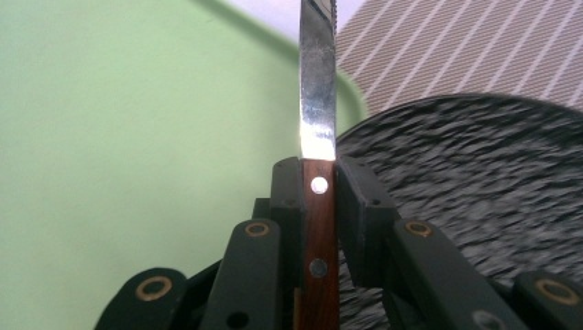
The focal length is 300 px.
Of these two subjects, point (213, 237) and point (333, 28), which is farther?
point (213, 237)

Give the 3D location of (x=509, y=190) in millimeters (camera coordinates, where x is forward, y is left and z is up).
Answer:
(135, -99, -12)

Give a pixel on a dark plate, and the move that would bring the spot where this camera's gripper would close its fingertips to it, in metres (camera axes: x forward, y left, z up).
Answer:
[475, 179], offset (0.024, -0.076, 0.000)

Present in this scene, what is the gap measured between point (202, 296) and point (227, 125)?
117 millimetres

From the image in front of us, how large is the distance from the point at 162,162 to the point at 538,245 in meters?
0.187

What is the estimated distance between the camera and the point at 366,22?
0.182 metres

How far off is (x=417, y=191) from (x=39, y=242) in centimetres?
19.6

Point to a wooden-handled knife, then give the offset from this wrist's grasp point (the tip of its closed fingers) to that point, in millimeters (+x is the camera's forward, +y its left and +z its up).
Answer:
[318, 103], offset (-15, 0, 26)

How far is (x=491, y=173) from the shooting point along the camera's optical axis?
0.136 metres

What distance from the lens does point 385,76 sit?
6.72 inches

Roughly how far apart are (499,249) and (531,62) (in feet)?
0.361

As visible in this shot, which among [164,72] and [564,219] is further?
[164,72]

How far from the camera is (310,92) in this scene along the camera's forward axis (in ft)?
0.320

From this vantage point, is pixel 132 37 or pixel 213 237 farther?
pixel 132 37

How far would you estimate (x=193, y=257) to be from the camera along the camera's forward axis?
0.151 m

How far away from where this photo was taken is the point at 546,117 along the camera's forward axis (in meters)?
0.134

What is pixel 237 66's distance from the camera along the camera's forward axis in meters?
0.178

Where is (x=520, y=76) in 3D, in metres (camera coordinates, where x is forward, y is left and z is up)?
(0.165, -0.127, 0.049)

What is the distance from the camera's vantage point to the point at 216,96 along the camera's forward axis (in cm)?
17.4
